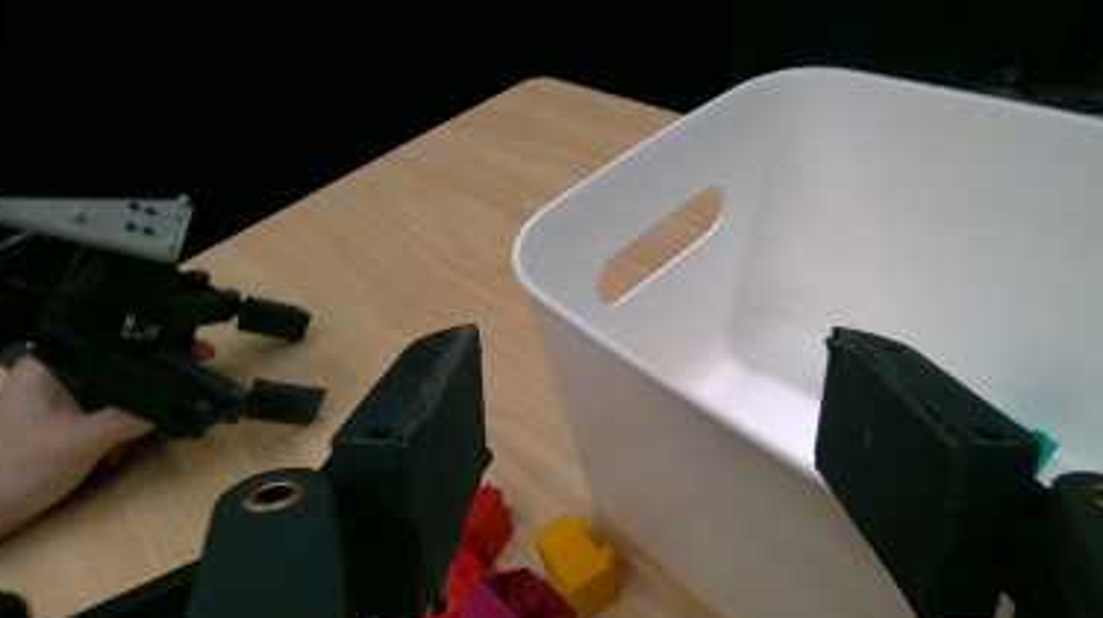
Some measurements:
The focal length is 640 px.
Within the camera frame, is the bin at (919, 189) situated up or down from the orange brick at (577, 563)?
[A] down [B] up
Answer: B
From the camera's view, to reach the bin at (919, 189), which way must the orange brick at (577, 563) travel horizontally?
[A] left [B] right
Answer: B
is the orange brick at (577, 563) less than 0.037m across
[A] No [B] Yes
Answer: B
